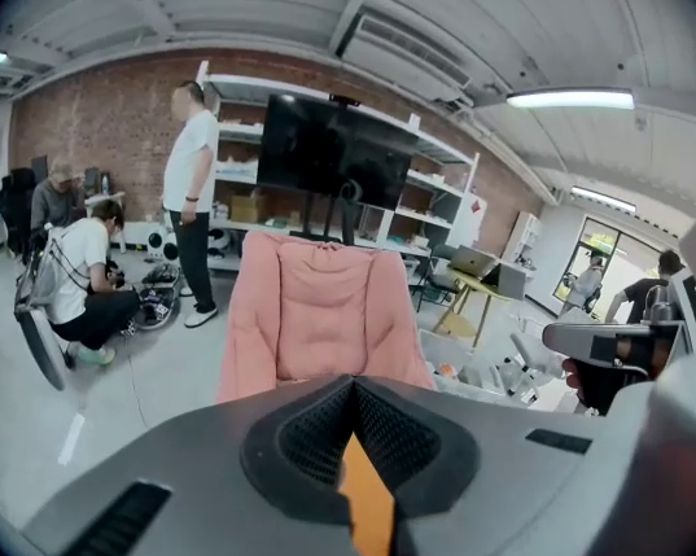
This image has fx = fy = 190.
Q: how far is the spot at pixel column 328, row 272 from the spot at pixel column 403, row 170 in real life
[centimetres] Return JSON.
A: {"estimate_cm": 134}
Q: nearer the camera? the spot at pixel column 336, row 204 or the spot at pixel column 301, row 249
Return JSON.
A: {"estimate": "spot at pixel column 301, row 249"}
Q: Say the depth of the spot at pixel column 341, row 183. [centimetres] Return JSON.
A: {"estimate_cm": 153}
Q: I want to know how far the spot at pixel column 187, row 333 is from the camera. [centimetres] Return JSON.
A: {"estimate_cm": 118}
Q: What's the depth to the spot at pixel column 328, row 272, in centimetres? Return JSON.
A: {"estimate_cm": 75}
